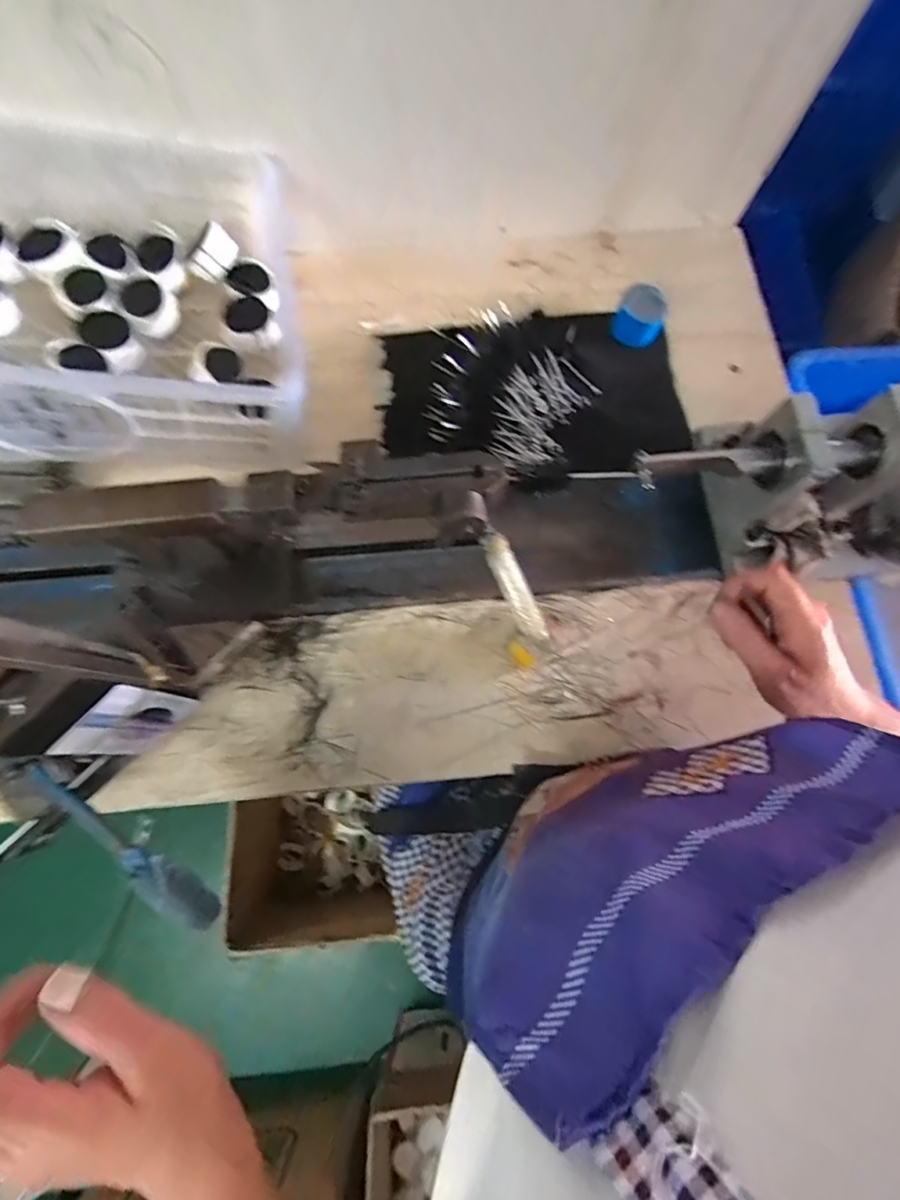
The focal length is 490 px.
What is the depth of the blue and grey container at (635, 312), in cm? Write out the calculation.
Edge pixels: (639, 283), (639, 349)
Actual size ≈ 7.2 cm
Size in pixels = 349 - 283 = 66 px
Depth = focal length · actual size / size in pixels = 490 · 7.2 / 66 = 53.5 cm
